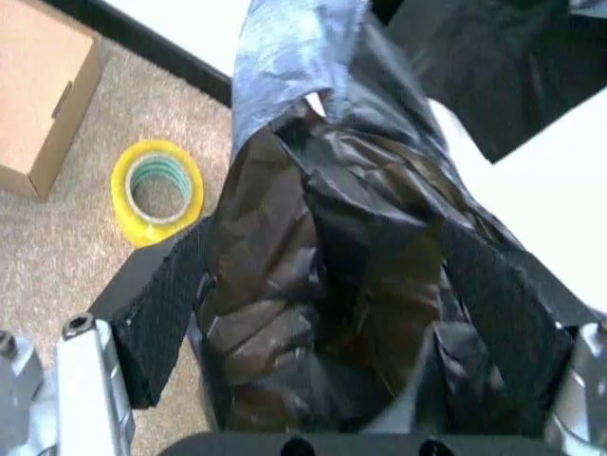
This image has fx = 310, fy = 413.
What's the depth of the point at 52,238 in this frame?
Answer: Approx. 0.401 meters
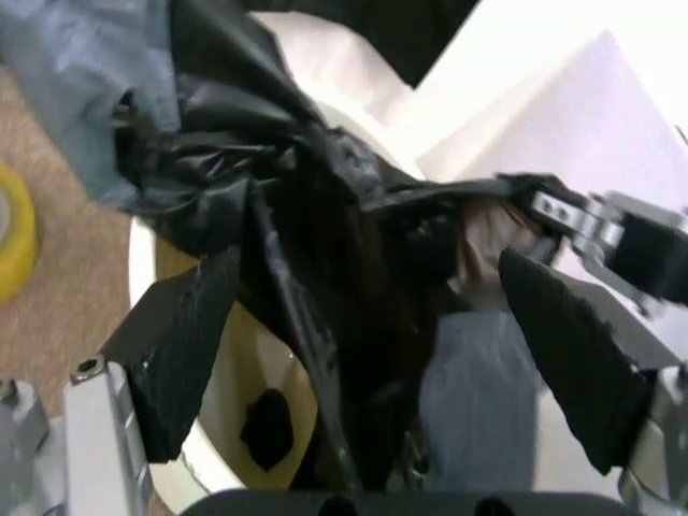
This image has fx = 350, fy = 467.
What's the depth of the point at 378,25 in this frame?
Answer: Approx. 0.469 meters
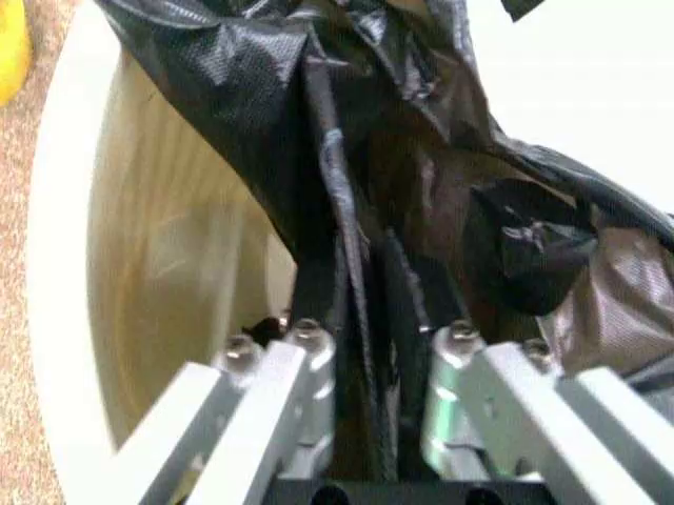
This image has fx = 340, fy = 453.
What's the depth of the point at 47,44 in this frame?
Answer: Approx. 0.313 meters
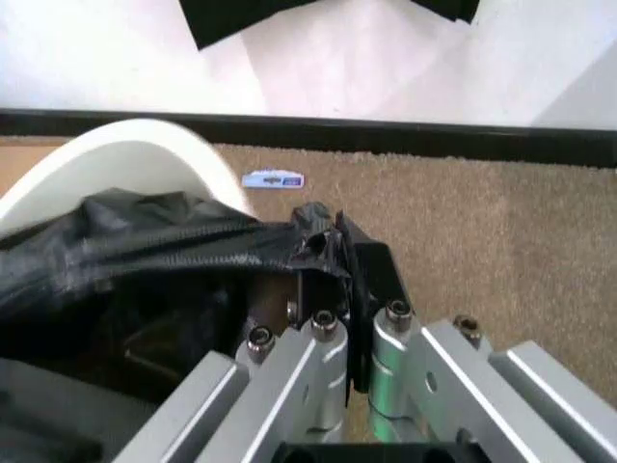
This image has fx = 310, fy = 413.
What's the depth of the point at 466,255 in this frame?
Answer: Approx. 0.455 meters
